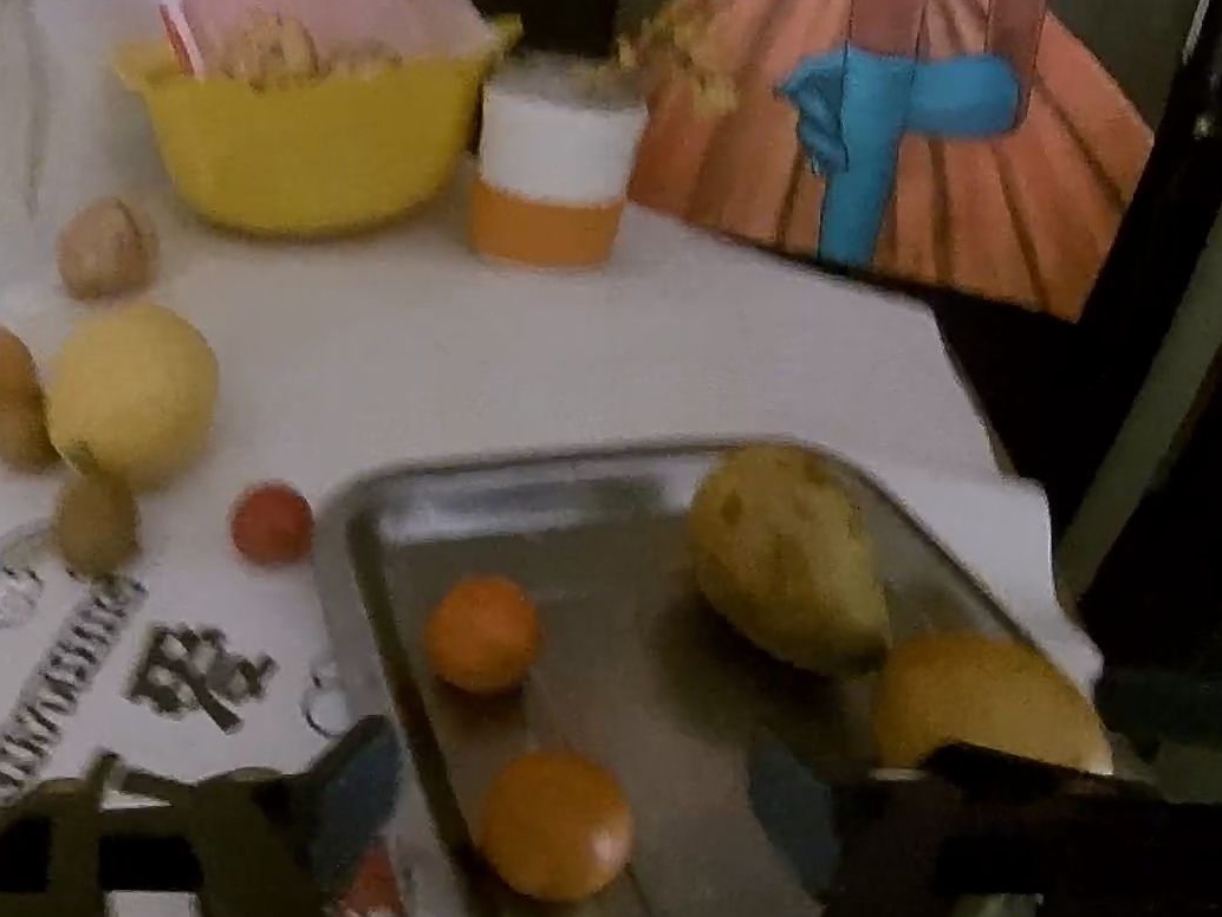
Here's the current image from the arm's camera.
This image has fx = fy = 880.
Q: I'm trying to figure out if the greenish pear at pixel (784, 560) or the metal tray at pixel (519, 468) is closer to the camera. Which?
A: Pretty sure it's the greenish pear.
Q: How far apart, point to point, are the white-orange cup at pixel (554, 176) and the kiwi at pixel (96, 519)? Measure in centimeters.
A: ~27.4 cm
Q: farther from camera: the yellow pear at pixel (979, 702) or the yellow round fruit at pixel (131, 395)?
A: I'd go with the yellow round fruit.
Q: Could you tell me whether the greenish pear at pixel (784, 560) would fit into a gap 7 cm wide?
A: yes
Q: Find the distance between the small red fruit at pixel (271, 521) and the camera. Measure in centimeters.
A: I'd say 24.2 cm.
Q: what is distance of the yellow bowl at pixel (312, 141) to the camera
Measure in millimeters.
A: Around 363 mm.
